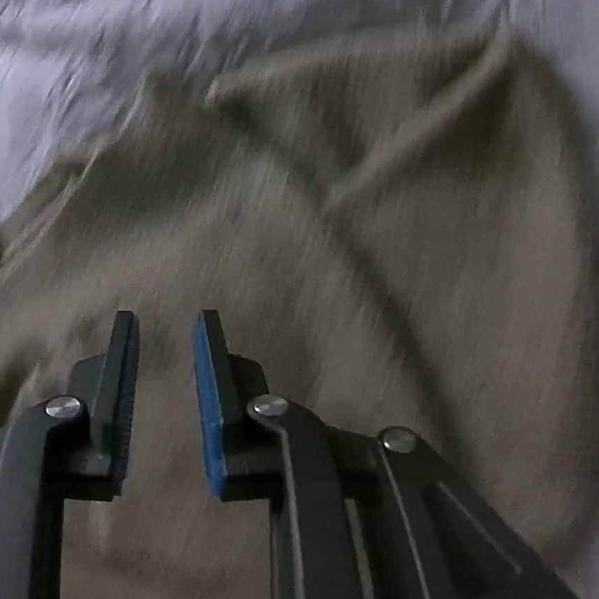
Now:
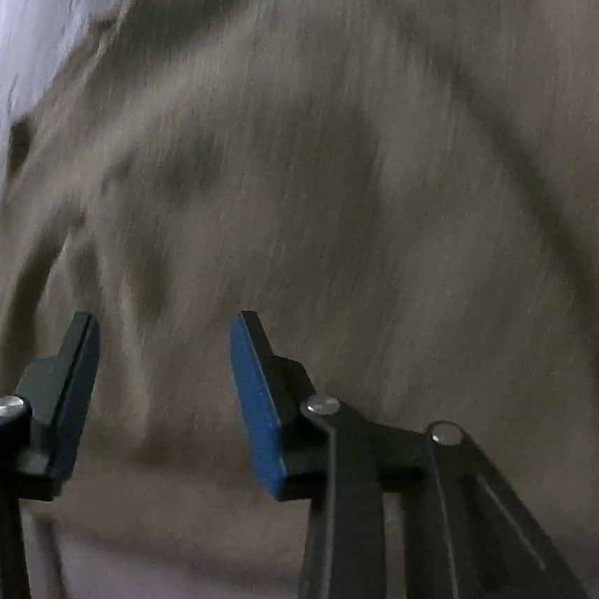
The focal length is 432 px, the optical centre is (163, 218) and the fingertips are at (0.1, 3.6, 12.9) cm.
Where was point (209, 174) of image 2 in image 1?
[165, 360]
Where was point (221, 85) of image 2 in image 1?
[180, 272]
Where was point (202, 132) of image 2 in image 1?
[160, 319]
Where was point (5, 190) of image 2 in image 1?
out of view
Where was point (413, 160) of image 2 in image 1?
[347, 397]
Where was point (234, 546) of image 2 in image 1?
out of view
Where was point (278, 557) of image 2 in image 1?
out of view
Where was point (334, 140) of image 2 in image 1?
[277, 363]
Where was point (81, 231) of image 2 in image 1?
[48, 368]
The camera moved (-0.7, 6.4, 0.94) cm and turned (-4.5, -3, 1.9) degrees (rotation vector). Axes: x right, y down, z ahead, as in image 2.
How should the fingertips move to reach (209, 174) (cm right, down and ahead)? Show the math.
Match in image 1: (165, 360)
Lens distortion: small
Without the rotation = (165, 360) rotated by (4.5, 3, -1.9) degrees = (191, 323)
Parallax in y = 323 - 174 = 149 px
Pixels from centre = 323 - 218 = 105 px
Depth = (focal length × move down - pixels from centre × move ahead) / parallax = (432 × 6.4 - 105 × 0.94) / 149 = (2764.8 - 98.7) / 149 = 2666.1 / 149 = 17.9 cm
Right of the camera = (x - centre x) × depth / focal length = (209 - 163) × 17.9 / 432 = 1.9 cm
Down from the camera = (y - centre y) × depth / focal length = (174 - 218) × 17.9 / 432 = -1.8 cm
Offset = (right, down, depth) - fingertips = (1.9, -1.8, 17.9) - (0.1, 3.6, 12.9) = (1.8, -5.4, 5.0) cm
Is that point where the fingertips would close? no
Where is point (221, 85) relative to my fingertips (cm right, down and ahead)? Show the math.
Match in image 1: (180, 272)
Lens distortion: small
Without the rotation = (180, 272) rotated by (4.5, 3, -1.9) degrees = (204, 237)
Parallax in y = 237 - 85 = 152 px
Pixels from centre = 237 - 218 = 19 px
Depth = (focal length × move down - pixels from centre × move ahead) / parallax = (432 × 6.4 - 19 × 0.94) / 152 = (2764.8 - 17.86) / 152 = 2746.94 / 152 = 18.1 cm
Right of the camera ≈ 2.5 cm
Down from the camera ≈ -5.8 cm
Offset = (right, down, depth) - fingertips = (2.5, -5.8, 18.1) - (0.1, 3.6, 12.9) = (2.4, -9.4, 5.2) cm
Is that point where the fingertips would close? no
